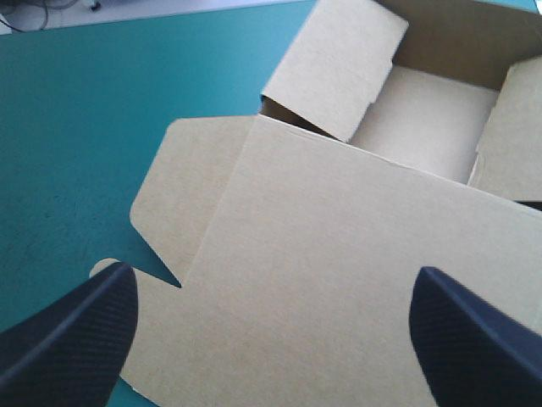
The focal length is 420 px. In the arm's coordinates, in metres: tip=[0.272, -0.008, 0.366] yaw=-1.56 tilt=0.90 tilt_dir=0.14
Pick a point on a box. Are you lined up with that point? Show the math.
Box: at (296, 235)
Spot straight below the gripper: (317, 384)
Error right in the picture ≈ -0.013 m
Error up in the picture ≈ 0.119 m
Picture right, in the arm's axes = (cos(yaw), sin(yaw)) = (cos(-1.56), sin(-1.56)) = (0.011, -1.000)
Picture up, in the arm's axes = (-sin(yaw), cos(yaw)) = (1.000, 0.011)
Move = error right * picture right + error up * picture up = -0.013 * (0.011, -1.000) + 0.119 * (1.000, 0.011) = (0.119, 0.014) m
New position = tip + move = (0.272, -0.008) + (0.119, 0.014) = (0.391, 0.006) m
Length of the move = sqrt(0.119^2 + 0.014^2) = 0.120 m
Lined up (within 0.02 m)? 0.120 >= 0.02, so no
